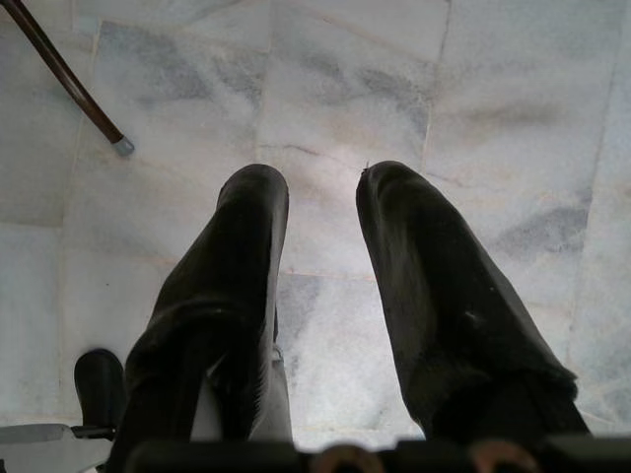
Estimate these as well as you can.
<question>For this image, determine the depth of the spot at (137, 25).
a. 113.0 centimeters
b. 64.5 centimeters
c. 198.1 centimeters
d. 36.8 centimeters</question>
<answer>b. 64.5 centimeters</answer>
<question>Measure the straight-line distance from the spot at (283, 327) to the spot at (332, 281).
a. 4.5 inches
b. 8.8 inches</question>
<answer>a. 4.5 inches</answer>
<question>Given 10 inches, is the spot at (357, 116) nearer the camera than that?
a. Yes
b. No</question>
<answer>b. No</answer>
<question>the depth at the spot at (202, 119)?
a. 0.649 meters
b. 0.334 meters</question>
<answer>a. 0.649 meters</answer>
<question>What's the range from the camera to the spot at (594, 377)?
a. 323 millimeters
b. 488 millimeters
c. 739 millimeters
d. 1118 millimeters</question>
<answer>c. 739 millimeters</answer>
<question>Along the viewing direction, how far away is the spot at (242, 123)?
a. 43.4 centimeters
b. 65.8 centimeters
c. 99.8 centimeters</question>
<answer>b. 65.8 centimeters</answer>
